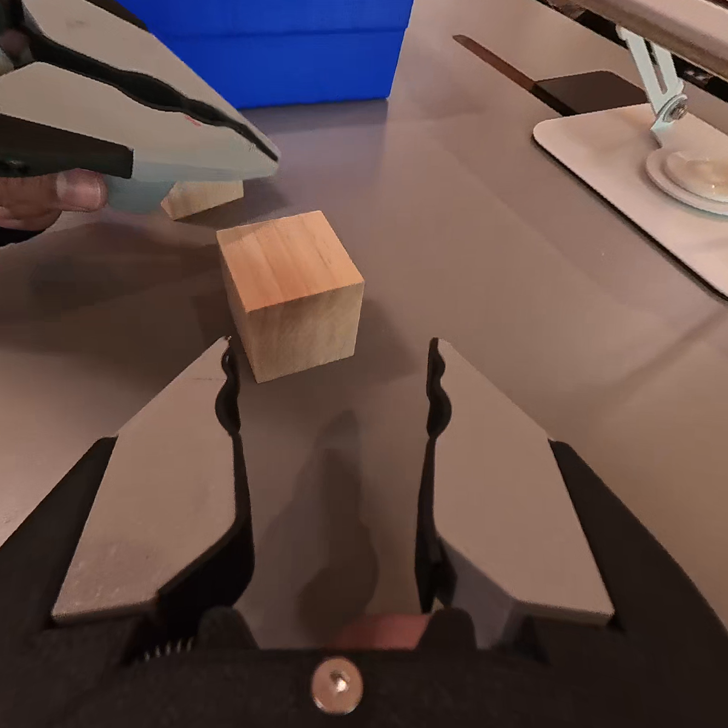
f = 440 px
**Question:** Between the point at column 444, row 559 and the point at column 353, row 156, what's the distance in cm?
**Answer:** Estimated: 32.5 cm.

**Question:** Need depth of the point at column 595, row 19 from the camera. Use cm.
**Answer:** Roughly 146.7 cm.

**Question:** depth of the point at column 261, row 74
Use cm.
**Answer:** Its depth is about 34.0 cm.

**Question:** Is the point at column 601, row 402 farther from the camera than the point at column 199, row 125?
**Answer:** yes

**Question:** What is the distance between the point at column 601, row 402 and the point at column 131, row 373, measured point to point in cm?
**Answer:** The distance is about 22.8 cm.

**Question:** By what amount is the point at column 353, row 156 deeper than the point at column 444, row 559 in cm?
**Answer:** About 26.7 cm.

**Question:** Depth of the point at column 131, row 373 from the viewer in cm?
**Answer:** Looks like 20.2 cm.

